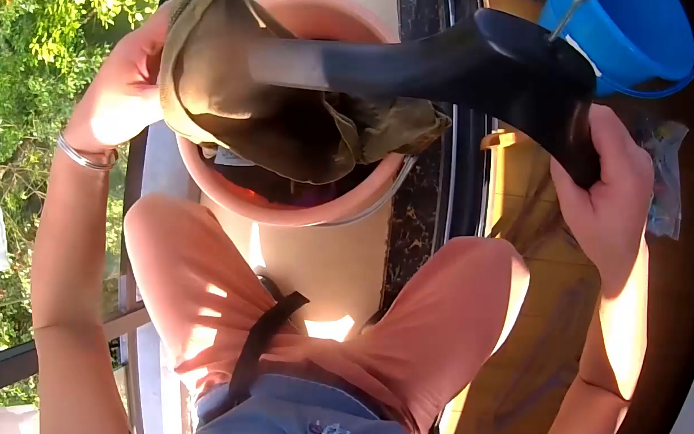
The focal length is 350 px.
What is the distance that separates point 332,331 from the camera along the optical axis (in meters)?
0.723

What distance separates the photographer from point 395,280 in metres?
0.708

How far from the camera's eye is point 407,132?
0.384m

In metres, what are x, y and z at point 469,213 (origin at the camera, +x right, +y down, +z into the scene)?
(0.247, -0.008, 0.668)

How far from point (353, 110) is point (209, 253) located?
0.285 m

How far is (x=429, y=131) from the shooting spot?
38.4cm

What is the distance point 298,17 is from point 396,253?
0.479 metres

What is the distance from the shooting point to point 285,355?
0.431m

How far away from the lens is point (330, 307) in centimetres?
75.9

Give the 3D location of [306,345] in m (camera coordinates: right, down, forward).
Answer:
(-0.050, 0.171, 0.438)

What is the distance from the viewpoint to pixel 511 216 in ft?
2.239

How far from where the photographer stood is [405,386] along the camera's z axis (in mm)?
423

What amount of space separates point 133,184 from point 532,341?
92.3 centimetres

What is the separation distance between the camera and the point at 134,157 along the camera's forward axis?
560 mm

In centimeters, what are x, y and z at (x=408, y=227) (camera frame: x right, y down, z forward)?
(12.6, 2.1, 70.5)

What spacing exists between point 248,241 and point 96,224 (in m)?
0.531
